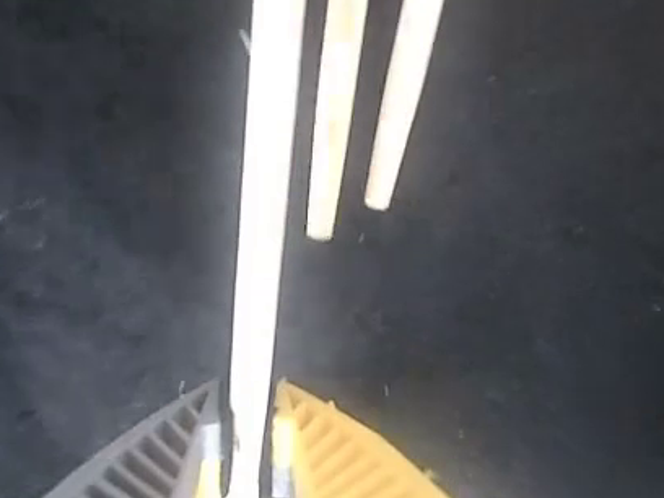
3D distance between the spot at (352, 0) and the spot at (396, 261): 0.05 m
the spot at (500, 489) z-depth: 0.17 m
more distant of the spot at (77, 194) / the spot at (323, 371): the spot at (323, 371)
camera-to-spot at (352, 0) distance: 0.12 m
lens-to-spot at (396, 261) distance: 0.14 m
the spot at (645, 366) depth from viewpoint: 0.16 m
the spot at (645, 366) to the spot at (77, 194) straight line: 0.12 m
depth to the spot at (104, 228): 0.13 m
